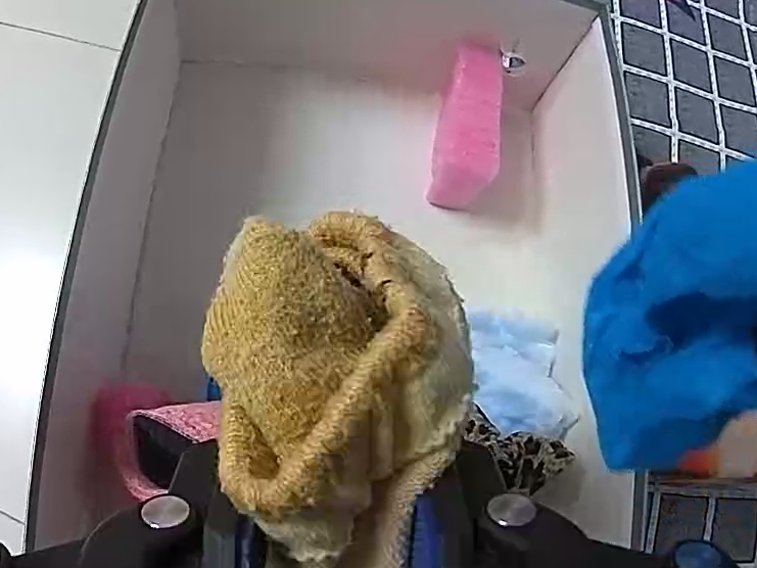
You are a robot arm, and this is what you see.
[request] At which pixel can you see a pink sponge, and how far away, in centimeters? It may not be in the frame, in which case answer None.
[reply] (467, 126), 29.0 centimeters
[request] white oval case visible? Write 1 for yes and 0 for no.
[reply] 0
